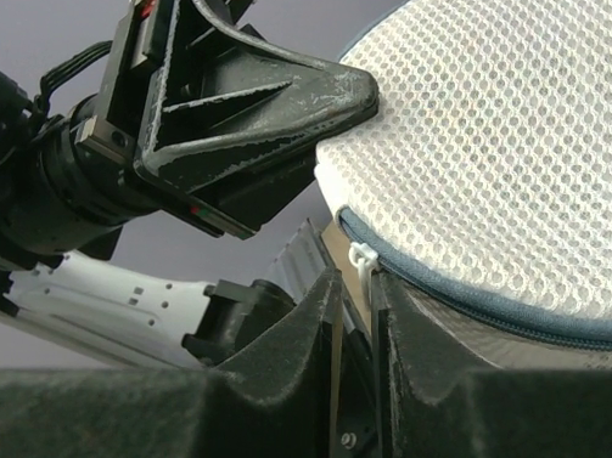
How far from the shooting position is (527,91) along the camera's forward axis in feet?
0.499

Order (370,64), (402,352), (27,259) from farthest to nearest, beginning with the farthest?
(27,259), (370,64), (402,352)

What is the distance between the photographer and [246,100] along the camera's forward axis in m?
0.185

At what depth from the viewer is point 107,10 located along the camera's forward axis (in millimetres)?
610

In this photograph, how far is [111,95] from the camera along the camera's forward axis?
0.198m

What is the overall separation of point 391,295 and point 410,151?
0.054m

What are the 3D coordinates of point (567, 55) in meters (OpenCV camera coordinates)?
(0.080, -0.053, 0.153)

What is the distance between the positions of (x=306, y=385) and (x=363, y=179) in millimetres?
91

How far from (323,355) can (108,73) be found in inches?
6.57

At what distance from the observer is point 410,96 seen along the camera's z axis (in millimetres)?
163

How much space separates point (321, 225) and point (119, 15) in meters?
0.357

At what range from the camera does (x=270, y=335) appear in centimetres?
9.6

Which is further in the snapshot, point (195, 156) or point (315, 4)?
point (315, 4)

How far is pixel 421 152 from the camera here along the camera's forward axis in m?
0.153

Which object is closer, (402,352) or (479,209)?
(402,352)

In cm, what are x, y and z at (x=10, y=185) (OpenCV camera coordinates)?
(-13.6, -2.0, 25.8)

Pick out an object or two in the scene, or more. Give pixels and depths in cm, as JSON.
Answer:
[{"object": "closed zipper", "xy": [590, 331], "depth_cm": 11.4}]

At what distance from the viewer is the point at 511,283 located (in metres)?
0.123
